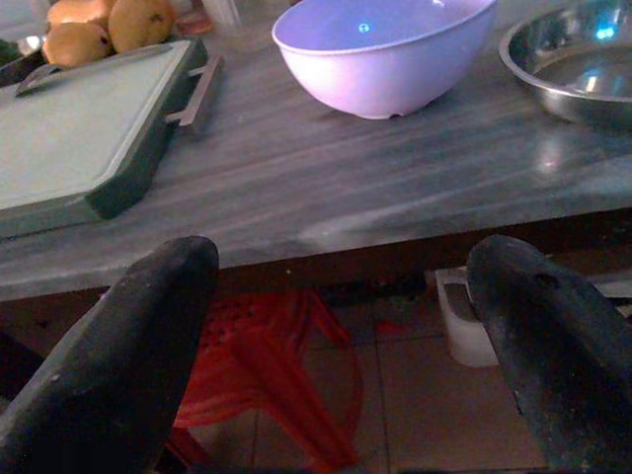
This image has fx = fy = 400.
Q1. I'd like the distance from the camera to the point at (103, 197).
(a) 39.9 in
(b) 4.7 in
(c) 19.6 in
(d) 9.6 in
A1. d

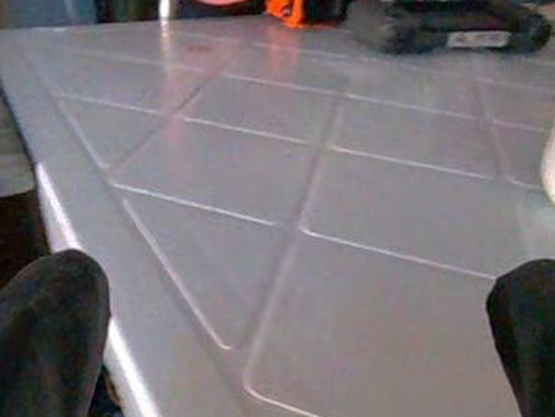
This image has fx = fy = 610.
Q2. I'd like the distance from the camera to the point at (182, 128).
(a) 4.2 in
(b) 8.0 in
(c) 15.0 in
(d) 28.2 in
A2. c

